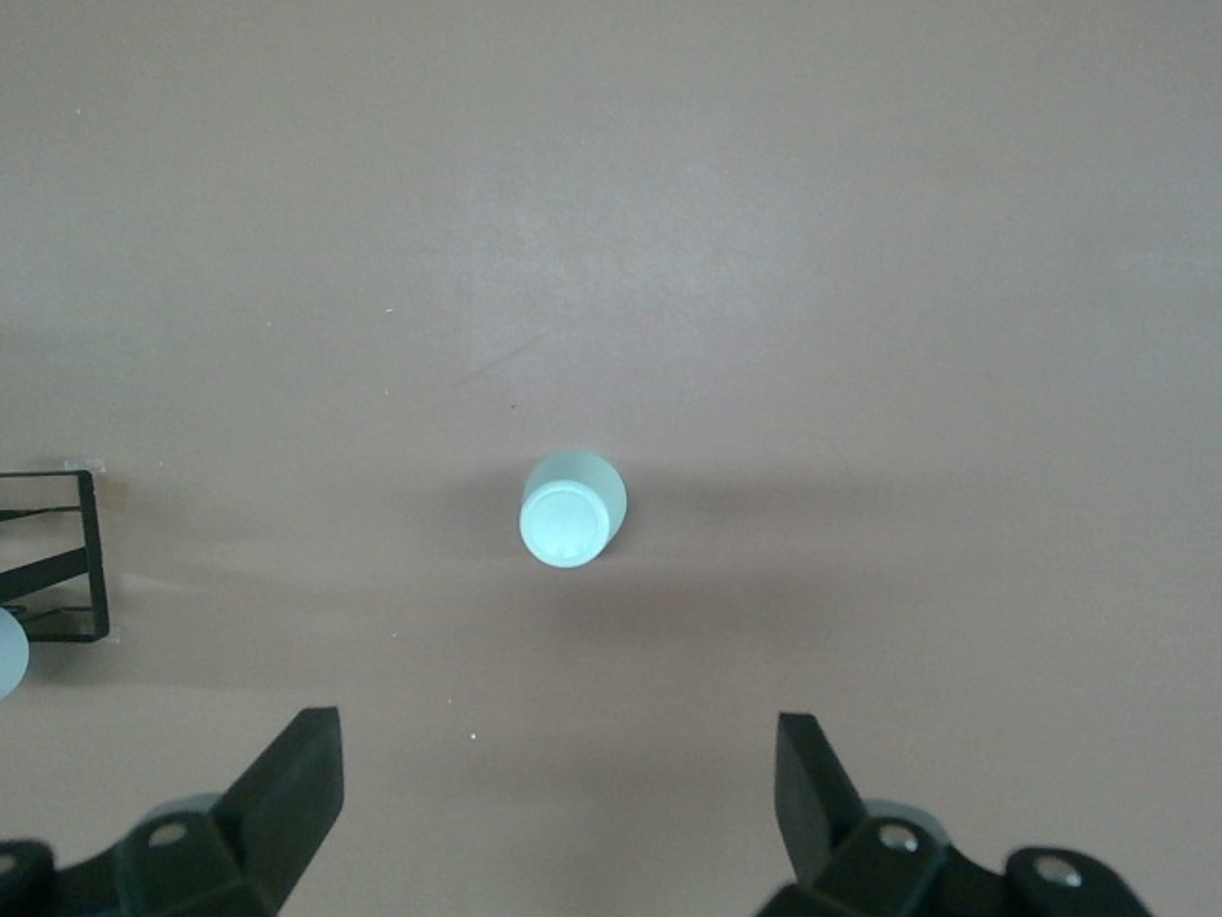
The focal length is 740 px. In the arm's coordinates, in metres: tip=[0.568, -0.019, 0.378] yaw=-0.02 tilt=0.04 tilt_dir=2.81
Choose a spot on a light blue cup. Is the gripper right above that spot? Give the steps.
Light blue cup: pixel (575, 501)
Spot straight below the gripper: (614, 498)
Error right in the image: about -0.023 m
Error up in the image: about 0.005 m
Image right, in the arm's axes = (cos(yaw), sin(yaw)) = (cos(-0.02), sin(-0.02)) = (1.000, -0.020)
Image up, in the arm's axes = (-sin(yaw), cos(yaw)) = (0.020, 1.000)
Move = error right * image right + error up * image up = -0.023 * (1.000, -0.020) + 0.005 * (0.020, 1.000) = (-0.023, 0.005) m
New position = tip + move = (0.568, -0.019) + (-0.023, 0.005) = (0.545, -0.014) m
Length of the move = sqrt((-0.023)^2 + 0.005^2) = 0.024 m
Lined up (within 0.02 m)? 0.024 >= 0.02, so no
